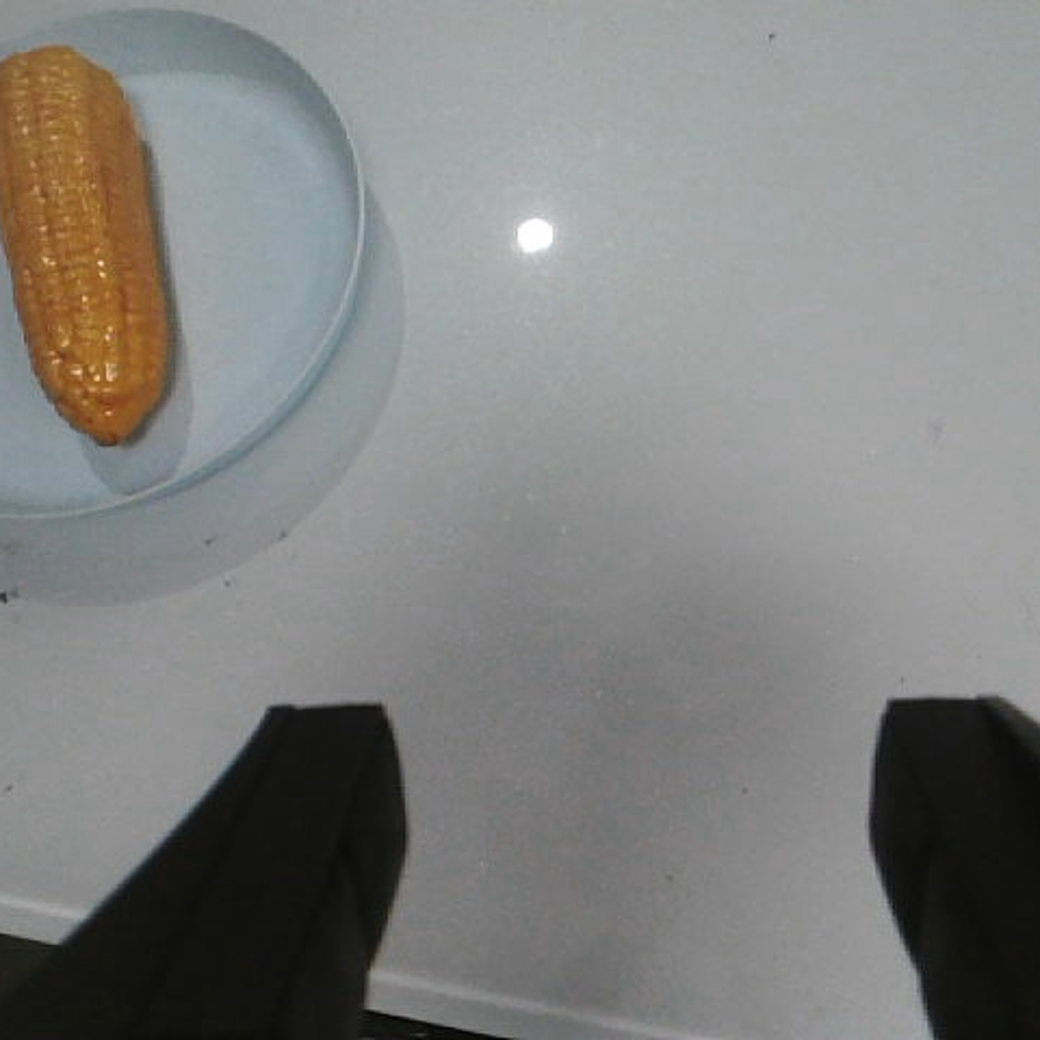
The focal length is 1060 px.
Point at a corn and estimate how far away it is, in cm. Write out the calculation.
Location: (61, 146)
Opposite edges: (39, 51), (127, 437)
Apparent size = √((127 - 39)² + (437 - 51)²) = 396 px
True size ≈ 12.8 cm
Distance from the camera = focal length × true size / apparent size = 1060 × 12.8 / 396 = 34.3 cm
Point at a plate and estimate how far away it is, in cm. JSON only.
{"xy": [254, 161], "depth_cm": 37.0}
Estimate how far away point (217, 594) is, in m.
0.325
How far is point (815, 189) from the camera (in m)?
0.349
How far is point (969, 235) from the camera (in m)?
0.339
